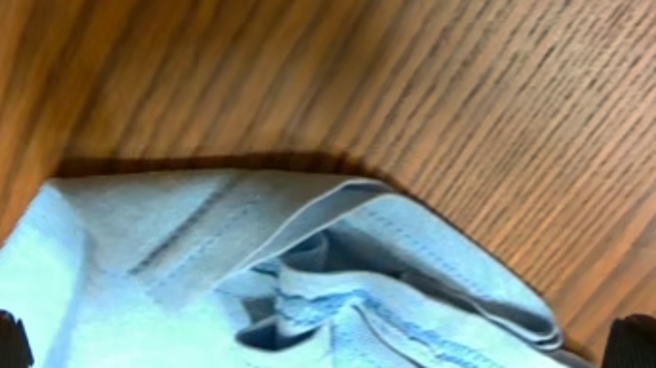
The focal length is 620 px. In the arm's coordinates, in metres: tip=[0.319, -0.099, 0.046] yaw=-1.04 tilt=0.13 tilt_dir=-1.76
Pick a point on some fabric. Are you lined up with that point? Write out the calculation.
Fabric: at (275, 323)
Spot straight below the gripper: (292, 155)
Offset right in the picture ≈ -0.005 m
Offset up in the picture ≈ -0.042 m
Picture right, in the arm's axes = (cos(yaw), sin(yaw)) = (cos(-1.04), sin(-1.04)) = (0.506, -0.862)
Picture up, in the arm's axes = (-sin(yaw), cos(yaw)) = (0.862, 0.506)
Move = offset right × picture right + offset up × picture up = -0.005 × (0.506, -0.862) + (-0.042) × (0.862, 0.506) = (-0.039, -0.017) m
Target = tip + move = (0.319, -0.099) + (-0.039, -0.017) = (0.280, -0.116) m
Length of the move = √((-0.039)² + (-0.017)²) = 0.043 m
Lined up (within 0.02 m)? 0.043 ≥ 0.02, so no
